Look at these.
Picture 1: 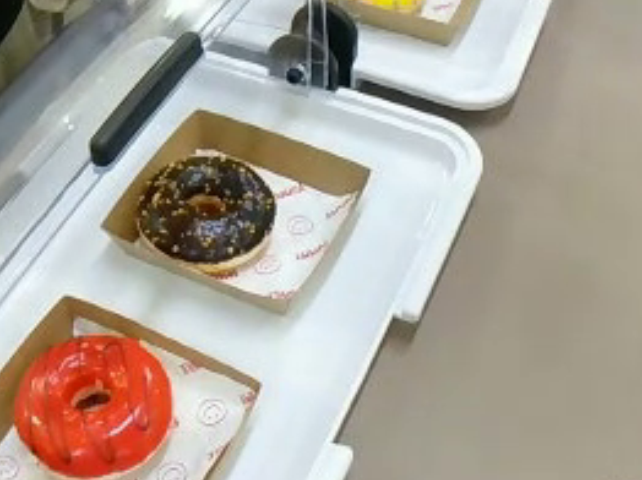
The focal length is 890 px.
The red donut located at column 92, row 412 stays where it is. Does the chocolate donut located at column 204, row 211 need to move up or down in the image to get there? down
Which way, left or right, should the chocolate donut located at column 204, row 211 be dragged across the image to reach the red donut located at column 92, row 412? left
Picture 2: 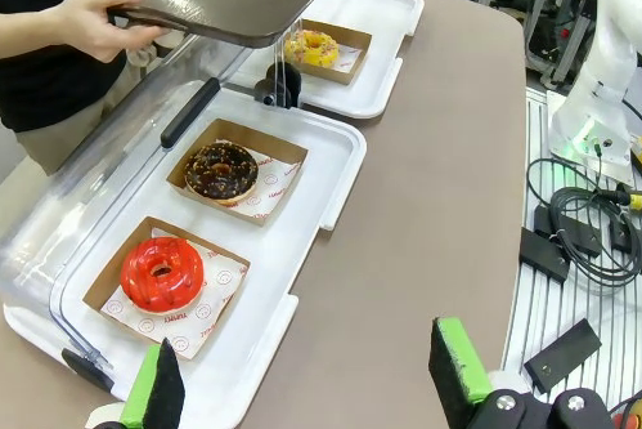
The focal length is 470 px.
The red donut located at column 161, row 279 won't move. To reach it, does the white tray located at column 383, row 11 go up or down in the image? down
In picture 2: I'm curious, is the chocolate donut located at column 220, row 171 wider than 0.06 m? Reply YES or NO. YES
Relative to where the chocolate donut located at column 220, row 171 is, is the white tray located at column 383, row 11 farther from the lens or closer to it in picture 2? farther
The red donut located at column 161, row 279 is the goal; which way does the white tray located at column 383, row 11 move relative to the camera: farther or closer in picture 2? closer
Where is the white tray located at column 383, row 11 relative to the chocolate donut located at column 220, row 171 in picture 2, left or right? right
